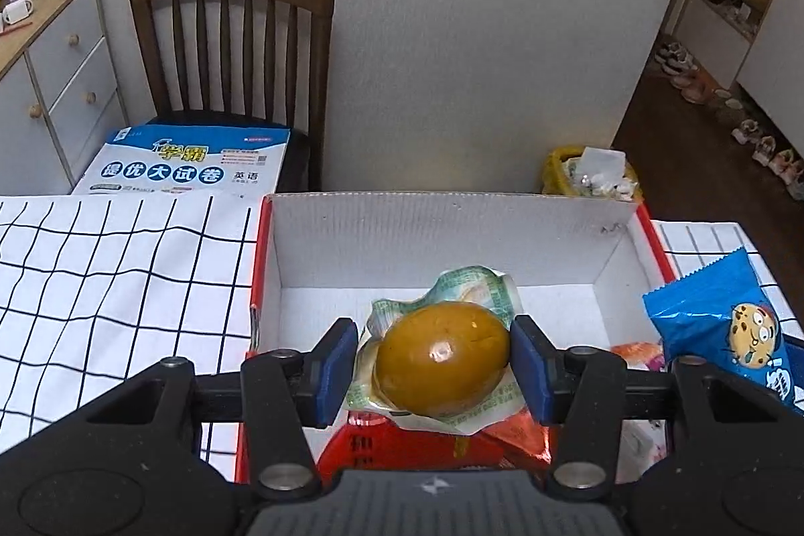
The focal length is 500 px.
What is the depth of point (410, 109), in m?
1.169
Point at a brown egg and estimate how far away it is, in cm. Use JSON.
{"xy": [444, 356], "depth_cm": 12.7}
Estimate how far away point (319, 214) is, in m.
0.332
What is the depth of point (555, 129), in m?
1.276
